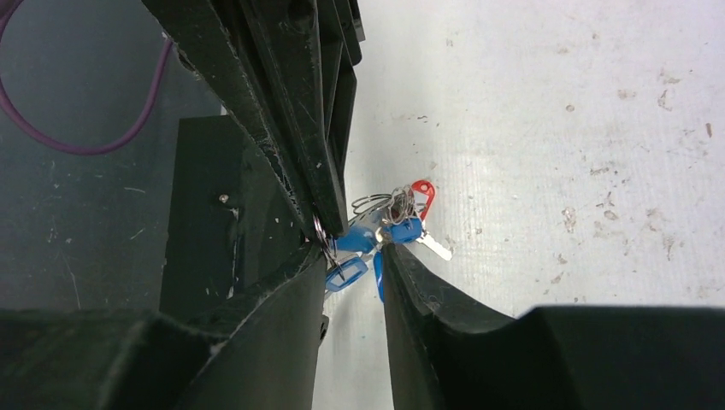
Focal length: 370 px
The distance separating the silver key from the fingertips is 7 inches.
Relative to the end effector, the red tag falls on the right.
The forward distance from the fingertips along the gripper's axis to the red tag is 6 inches.
